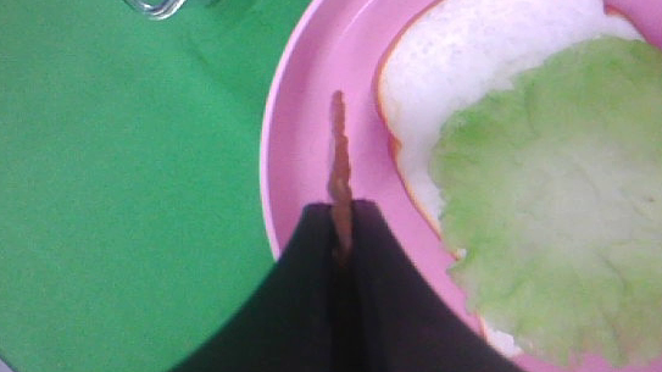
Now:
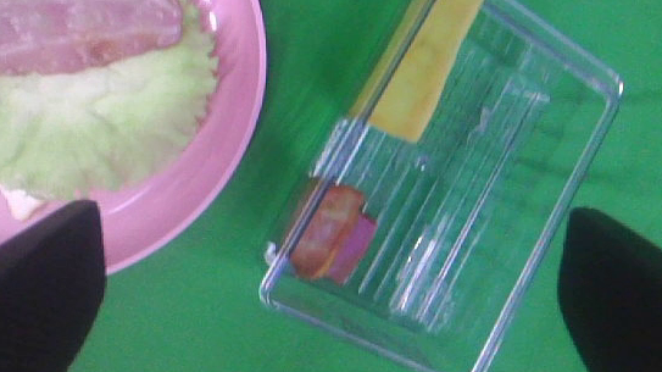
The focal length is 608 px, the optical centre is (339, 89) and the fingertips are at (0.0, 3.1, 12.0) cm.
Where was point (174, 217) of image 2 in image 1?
out of view
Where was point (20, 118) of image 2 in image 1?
[521, 249]
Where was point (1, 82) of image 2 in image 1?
[508, 201]
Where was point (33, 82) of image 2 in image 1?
[544, 208]
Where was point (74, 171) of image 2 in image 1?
[571, 327]
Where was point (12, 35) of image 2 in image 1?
[532, 152]
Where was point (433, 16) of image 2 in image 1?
out of view
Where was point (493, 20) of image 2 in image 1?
out of view
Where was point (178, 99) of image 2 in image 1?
out of view
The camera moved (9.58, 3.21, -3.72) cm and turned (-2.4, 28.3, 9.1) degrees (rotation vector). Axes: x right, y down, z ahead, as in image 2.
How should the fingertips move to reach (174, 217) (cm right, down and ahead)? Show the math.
Same point in image 1: out of view, so can't triangulate
Estimated depth ~ 28.7 cm
Right of the camera = (x - centre x) * depth / focal length = (174 - 339) * 28.7 / 608 = -7.8 cm
Down from the camera = (y - centre y) * depth / focal length = (217 - 89) * 28.7 / 608 = 6.0 cm
From the fingertips = (right, down, depth) - fingertips = (-7.8, 6.0, 28.7) - (0.0, 3.1, 12.0) = (-7.8, 2.9, 16.7) cm
Between the fingers? no
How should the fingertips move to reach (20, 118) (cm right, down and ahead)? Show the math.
Same point in image 1: (521, 249)
Lens distortion: small
Corrected for the turn = (521, 249) rotated by (2.4, -28.3, -9.1) degrees = (235, 211)
Parallax in x = 235 - 20 = 215 px
Pixels from centre = 235 - 339 = -104 px
Depth = (focal length * move right - pixels from centre * move ahead) / parallax = (608 * 9.58 - (-104) * (-3.72)) / 215 = (5824.64 - 386.88) / 215 = 5437.76 / 215 = 25.3 cm
Right of the camera ~ -13.1 cm
Down from the camera ~ 1.2 cm
From the fingertips = (right, down, depth) - fingertips = (-13.1, 1.2, 25.3) - (0.0, 3.1, 12.0) = (-13.1, -1.9, 13.3) cm
Between the fingers? no
